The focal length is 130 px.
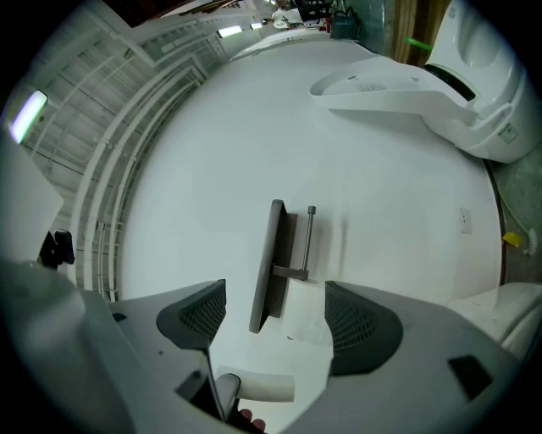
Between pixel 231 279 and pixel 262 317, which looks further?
pixel 231 279

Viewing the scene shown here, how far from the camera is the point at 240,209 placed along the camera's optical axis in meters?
0.430

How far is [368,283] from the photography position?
267mm

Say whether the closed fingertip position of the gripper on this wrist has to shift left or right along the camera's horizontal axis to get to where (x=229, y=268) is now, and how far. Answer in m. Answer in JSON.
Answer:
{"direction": "left", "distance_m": 0.132}

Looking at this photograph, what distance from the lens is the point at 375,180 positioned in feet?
1.030

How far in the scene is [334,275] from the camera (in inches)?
11.63

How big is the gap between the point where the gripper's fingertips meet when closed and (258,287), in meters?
0.147

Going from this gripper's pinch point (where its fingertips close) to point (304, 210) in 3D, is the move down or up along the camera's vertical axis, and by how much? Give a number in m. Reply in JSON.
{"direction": "up", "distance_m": 0.076}

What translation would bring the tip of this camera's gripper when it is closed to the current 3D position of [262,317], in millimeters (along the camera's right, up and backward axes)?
(-14, -159, -128)

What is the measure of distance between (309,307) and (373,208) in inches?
12.63

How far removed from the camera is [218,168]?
1.713 feet

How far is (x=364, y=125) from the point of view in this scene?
1.169 ft

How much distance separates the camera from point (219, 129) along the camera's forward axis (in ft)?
2.014

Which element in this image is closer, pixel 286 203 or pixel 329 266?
pixel 329 266

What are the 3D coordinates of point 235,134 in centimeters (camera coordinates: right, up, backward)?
(-18.2, 41.5, -55.0)

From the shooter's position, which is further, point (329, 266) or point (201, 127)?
point (201, 127)

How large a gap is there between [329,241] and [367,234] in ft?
0.360

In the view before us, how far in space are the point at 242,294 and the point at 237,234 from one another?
7.53 inches

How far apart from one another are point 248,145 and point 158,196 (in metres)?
0.678

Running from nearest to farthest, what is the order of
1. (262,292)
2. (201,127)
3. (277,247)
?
(262,292)
(277,247)
(201,127)

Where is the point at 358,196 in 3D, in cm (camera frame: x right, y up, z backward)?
(24.4, 6.4, -32.2)

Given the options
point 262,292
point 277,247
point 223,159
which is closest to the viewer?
point 262,292

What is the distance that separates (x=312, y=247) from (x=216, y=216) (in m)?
0.354

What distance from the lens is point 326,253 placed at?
31.3cm

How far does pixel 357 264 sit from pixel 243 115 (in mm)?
835

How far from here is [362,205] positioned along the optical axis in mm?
315

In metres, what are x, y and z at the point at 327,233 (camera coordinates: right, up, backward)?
(0.146, -0.039, -0.326)
